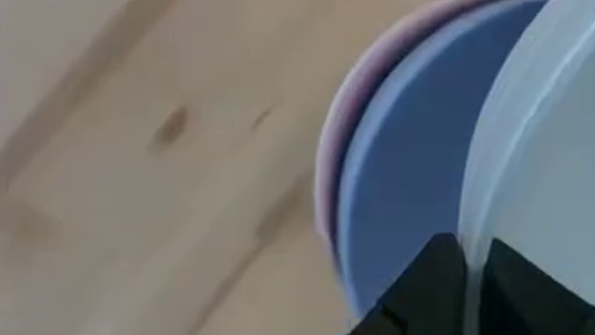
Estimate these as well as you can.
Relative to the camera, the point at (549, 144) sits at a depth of 11 centimetres.
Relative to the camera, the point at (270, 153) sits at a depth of 30 centimetres.
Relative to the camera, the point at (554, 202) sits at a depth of 12 centimetres.
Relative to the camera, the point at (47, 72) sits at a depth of 28 centimetres.
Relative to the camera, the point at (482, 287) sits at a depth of 8 centimetres.
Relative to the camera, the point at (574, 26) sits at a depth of 8 centimetres.
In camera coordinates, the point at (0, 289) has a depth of 30 centimetres.
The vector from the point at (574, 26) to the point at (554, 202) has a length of 4 centimetres.
